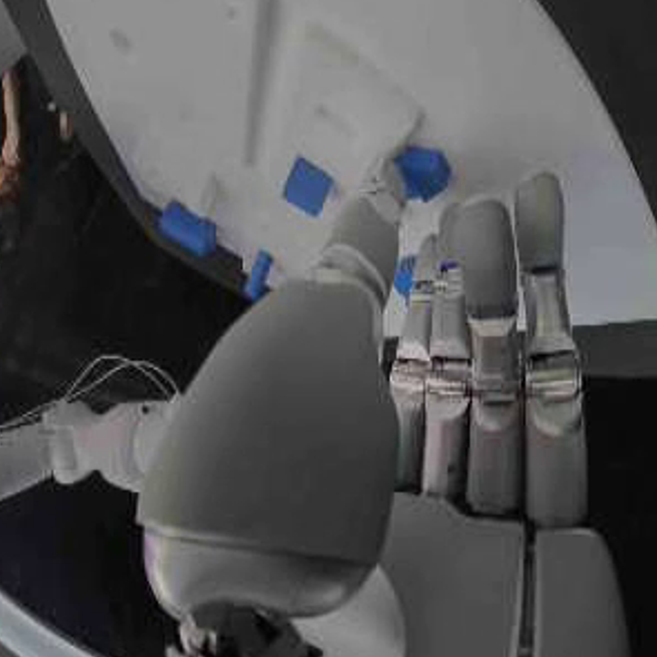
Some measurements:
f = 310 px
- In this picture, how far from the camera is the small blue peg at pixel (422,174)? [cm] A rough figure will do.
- 12 cm.
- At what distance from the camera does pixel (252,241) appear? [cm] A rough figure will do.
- 32 cm.
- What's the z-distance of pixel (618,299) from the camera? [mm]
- 124 mm.
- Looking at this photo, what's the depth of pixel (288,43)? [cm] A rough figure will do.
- 10 cm.
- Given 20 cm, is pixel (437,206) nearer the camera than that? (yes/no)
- Yes.
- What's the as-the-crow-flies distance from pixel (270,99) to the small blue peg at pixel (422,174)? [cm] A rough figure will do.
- 8 cm.
